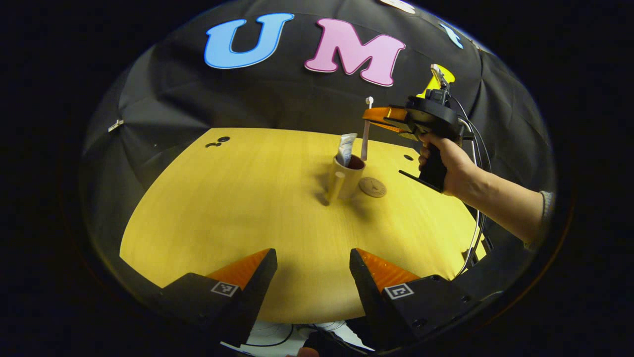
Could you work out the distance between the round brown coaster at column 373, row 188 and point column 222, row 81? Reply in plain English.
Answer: The distance from the round brown coaster at column 373, row 188 to point column 222, row 81 is 70.5 cm.
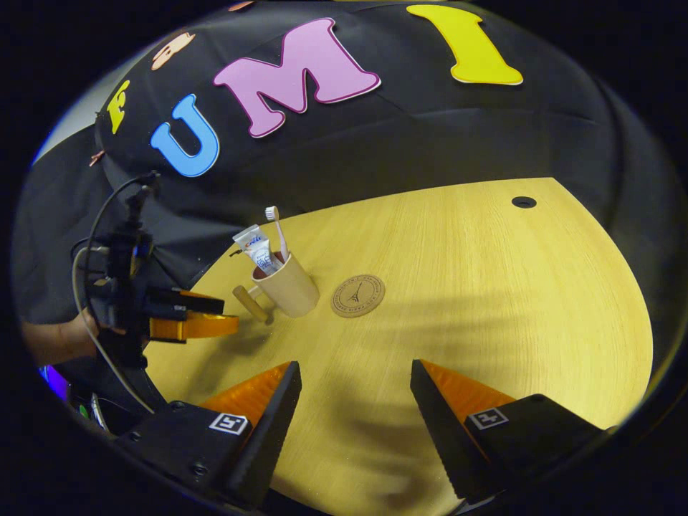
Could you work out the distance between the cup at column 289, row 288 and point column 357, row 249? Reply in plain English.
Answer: The distance from the cup at column 289, row 288 to point column 357, row 249 is 17.9 cm.
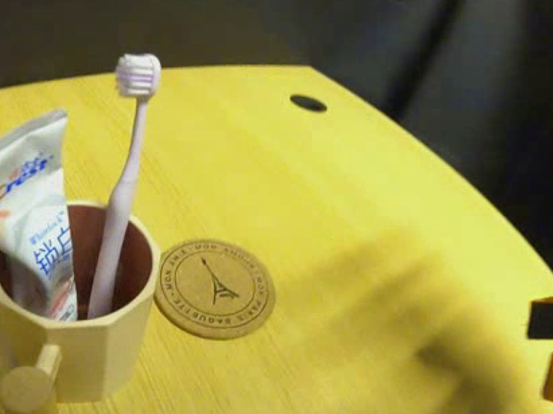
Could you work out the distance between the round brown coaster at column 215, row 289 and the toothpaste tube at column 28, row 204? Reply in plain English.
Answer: The distance from the round brown coaster at column 215, row 289 to the toothpaste tube at column 28, row 204 is 17.8 cm.
